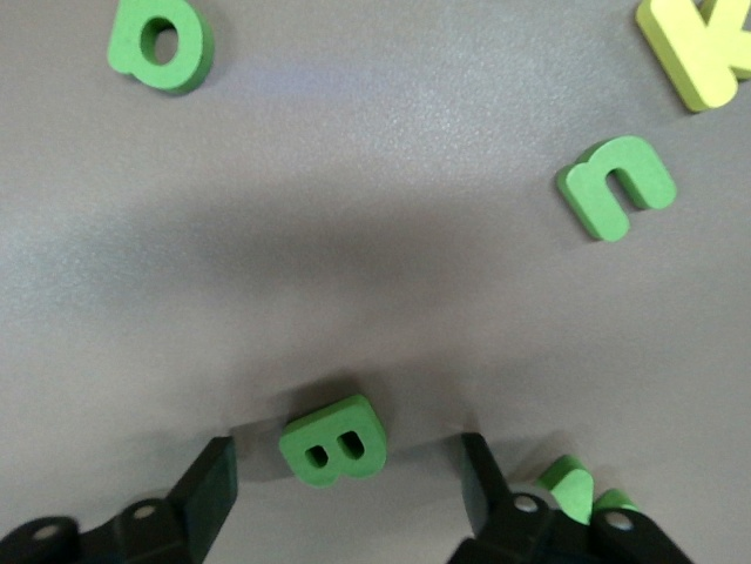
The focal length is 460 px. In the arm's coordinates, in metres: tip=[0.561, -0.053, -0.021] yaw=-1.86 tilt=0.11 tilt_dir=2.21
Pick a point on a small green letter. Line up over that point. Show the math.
Small green letter: at (142, 20)
Where the gripper would land: (348, 449)
Gap right in the picture ≈ -0.049 m
Gap up in the picture ≈ 0.136 m
Picture right, in the arm's axes = (cos(yaw), sin(yaw)) = (cos(-1.86), sin(-1.86)) = (-0.285, -0.958)
Picture up, in the arm's axes = (-sin(yaw), cos(yaw)) = (0.958, -0.285)
Move = gap right × picture right + gap up × picture up = -0.049 × (-0.285, -0.958) + 0.136 × (0.958, -0.285) = (0.144, 0.008) m
New position = tip + move = (0.561, -0.053) + (0.144, 0.008) = (0.705, -0.045) m
Distance to move = √(0.144² + 0.008²) = 0.144 m
Lined up before the move (within 0.02 m)? 0.144 ≥ 0.02, so no
